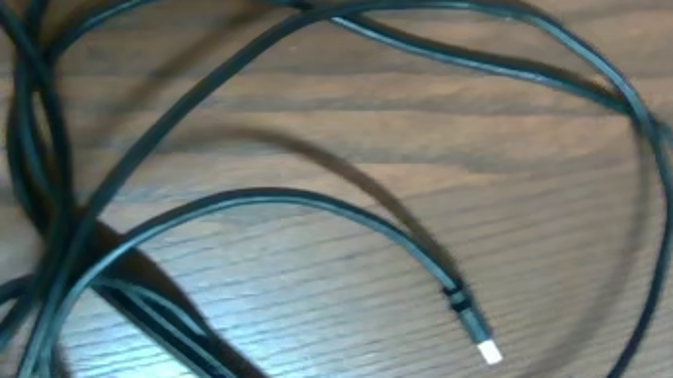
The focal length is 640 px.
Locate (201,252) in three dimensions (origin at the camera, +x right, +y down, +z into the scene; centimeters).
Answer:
(-4.2, 2.0, 19.7)

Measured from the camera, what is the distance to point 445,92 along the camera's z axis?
8.52 inches

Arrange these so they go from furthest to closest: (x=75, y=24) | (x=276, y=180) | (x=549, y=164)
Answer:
(x=549, y=164) → (x=276, y=180) → (x=75, y=24)

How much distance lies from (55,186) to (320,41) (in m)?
0.09

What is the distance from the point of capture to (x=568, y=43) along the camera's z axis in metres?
0.23

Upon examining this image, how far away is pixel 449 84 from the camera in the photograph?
216 millimetres

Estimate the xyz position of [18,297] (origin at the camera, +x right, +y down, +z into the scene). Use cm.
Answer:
(-9.1, 3.1, 18.1)

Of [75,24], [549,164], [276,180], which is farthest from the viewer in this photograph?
[549,164]

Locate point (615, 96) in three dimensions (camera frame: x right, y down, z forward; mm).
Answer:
(105, -35, 237)

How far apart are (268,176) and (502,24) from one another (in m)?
0.10

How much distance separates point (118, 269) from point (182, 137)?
44 millimetres

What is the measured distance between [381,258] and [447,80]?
6.5 cm

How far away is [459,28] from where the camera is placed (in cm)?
21.6

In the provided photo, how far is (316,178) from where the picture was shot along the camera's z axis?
206 millimetres

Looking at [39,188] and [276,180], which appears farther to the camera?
[276,180]

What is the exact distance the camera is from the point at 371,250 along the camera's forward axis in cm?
21.4

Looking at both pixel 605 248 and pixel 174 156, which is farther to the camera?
pixel 605 248

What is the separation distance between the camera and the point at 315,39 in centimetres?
20.1

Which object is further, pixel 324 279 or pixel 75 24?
pixel 324 279

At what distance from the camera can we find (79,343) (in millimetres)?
189

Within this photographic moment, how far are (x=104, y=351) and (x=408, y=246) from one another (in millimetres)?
102

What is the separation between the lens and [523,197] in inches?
9.04
